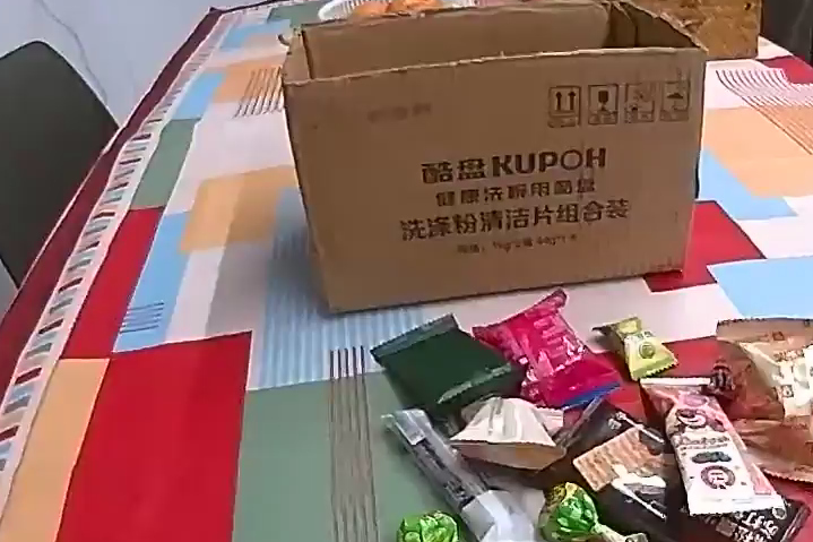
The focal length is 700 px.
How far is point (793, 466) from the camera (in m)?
0.305
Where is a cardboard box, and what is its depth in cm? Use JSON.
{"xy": [528, 143], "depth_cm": 36.2}
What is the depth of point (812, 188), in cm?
51.6
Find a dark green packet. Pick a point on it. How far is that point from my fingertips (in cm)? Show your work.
Where the fingertips would meet: at (435, 541), depth ≈ 13.1 cm
Dark green packet: at (440, 368), depth ≈ 36.7 cm
Forward = object depth - fingertip depth = 36.7 - 13.1 = 23.6 cm
Right of the fingertips ≈ 0.2 cm
Down from the fingertips ≈ -3.0 cm
Distance = sqrt(forward^2 + right^2 + down^2) = sqrt(23.6^2 + 0.2^2 + (-3.0)^2) = 23.8 cm
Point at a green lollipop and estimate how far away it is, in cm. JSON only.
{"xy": [427, 536], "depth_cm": 28.3}
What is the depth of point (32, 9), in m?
1.334
